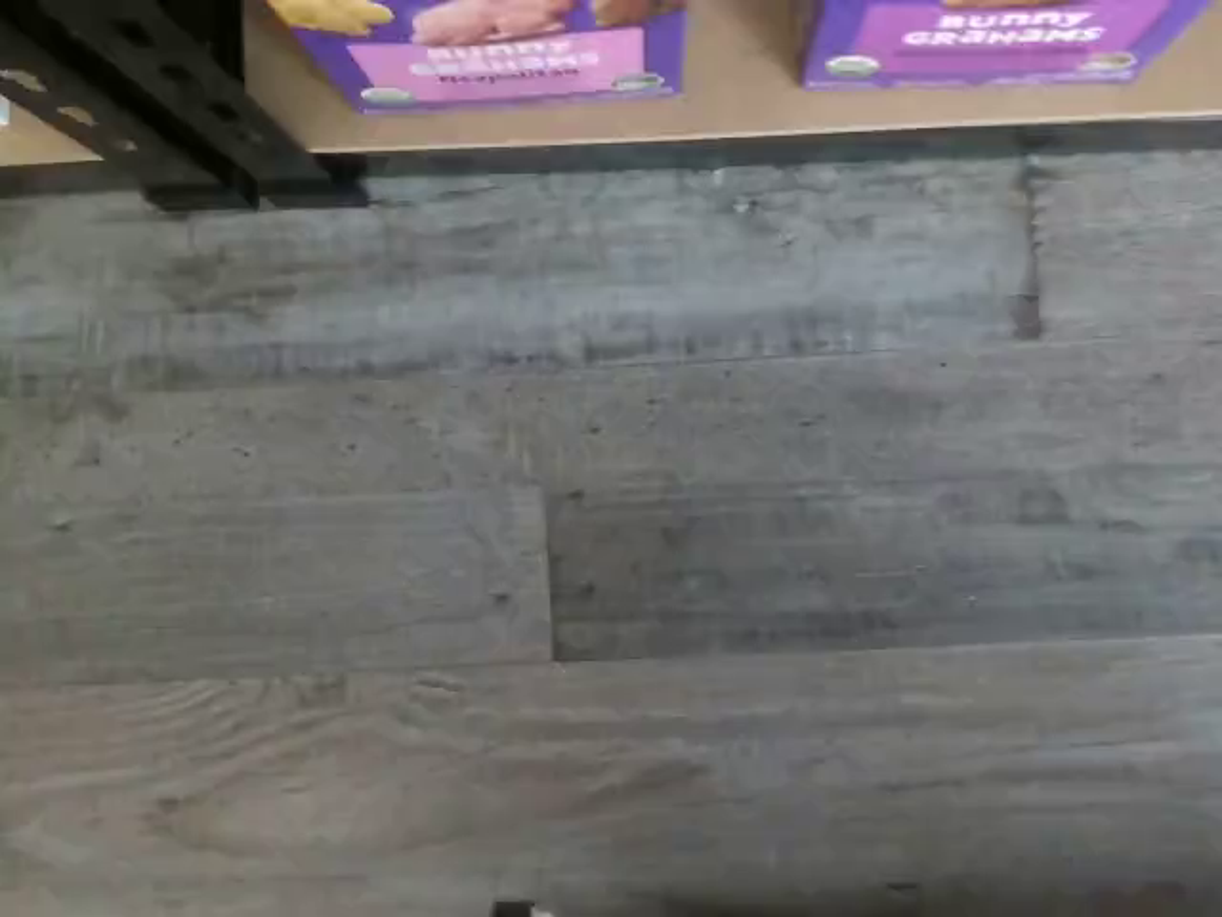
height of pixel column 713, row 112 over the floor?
Around 0.068 meters.

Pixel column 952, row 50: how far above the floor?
Around 0.113 meters.

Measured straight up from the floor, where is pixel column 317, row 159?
Around 0.053 meters.

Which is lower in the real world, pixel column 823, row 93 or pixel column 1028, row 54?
Pixel column 823, row 93.

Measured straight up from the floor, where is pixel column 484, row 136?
Around 0.068 meters.

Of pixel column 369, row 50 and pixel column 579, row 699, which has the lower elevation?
Pixel column 579, row 699.

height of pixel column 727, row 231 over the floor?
Around 0.000 meters.

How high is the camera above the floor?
Around 0.553 meters.

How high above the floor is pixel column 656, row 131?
Around 0.067 meters.

